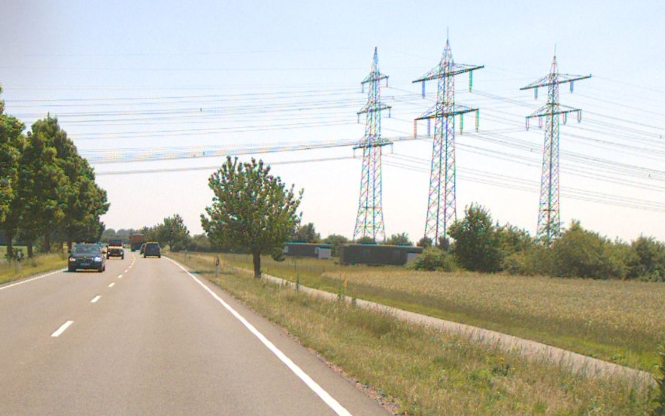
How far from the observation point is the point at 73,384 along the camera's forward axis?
43.4 ft

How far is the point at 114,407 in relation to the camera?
11468 mm

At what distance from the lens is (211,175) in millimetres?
70884

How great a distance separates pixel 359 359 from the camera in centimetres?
1644

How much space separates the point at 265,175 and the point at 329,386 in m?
57.2

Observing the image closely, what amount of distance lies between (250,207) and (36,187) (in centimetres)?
1524

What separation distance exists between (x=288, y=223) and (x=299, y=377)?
55664 mm

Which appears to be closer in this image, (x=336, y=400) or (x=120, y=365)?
(x=336, y=400)

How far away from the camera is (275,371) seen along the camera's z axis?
15101 millimetres

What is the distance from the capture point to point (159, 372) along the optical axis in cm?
1457

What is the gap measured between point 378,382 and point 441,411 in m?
2.76

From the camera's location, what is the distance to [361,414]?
443 inches

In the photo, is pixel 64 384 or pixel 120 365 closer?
pixel 64 384

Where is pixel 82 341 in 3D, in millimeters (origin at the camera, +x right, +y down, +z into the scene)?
(-3907, 2001, 18706)

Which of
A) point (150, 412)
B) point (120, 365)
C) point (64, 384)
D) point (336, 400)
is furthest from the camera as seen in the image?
point (120, 365)

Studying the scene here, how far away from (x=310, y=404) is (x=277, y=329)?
10412 mm

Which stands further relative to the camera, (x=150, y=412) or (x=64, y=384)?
(x=64, y=384)

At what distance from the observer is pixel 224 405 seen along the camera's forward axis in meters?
11.7

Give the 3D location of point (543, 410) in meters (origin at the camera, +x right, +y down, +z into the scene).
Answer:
(2.19, 2.01, 12.94)

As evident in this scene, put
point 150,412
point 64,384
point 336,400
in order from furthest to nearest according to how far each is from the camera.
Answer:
point 64,384, point 336,400, point 150,412

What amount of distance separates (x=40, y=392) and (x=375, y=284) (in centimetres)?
5726

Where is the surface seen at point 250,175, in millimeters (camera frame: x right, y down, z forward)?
(-4787, -1795, 70501)

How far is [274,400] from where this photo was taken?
479 inches
